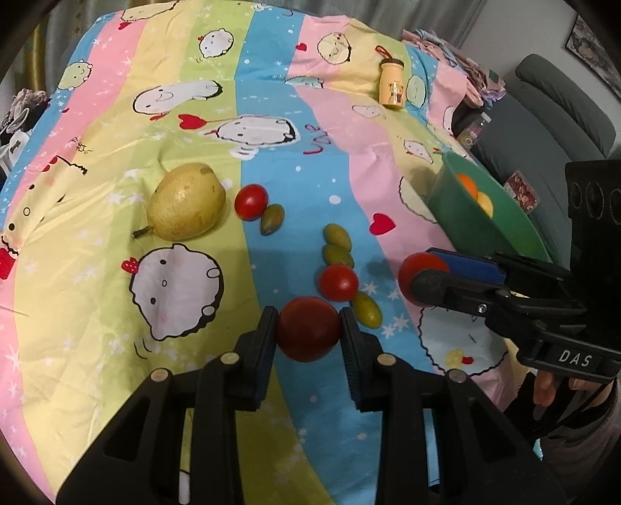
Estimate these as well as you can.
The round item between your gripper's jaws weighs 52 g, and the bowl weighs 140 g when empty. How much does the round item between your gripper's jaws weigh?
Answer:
52 g.
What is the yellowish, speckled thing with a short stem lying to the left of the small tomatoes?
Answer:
It looks like a pear.
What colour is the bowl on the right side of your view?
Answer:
Green.
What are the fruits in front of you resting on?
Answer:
They are resting on a striped sheet printed with cartoon characters.
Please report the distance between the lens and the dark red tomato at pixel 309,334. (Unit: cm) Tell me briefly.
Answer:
10.1 centimeters.
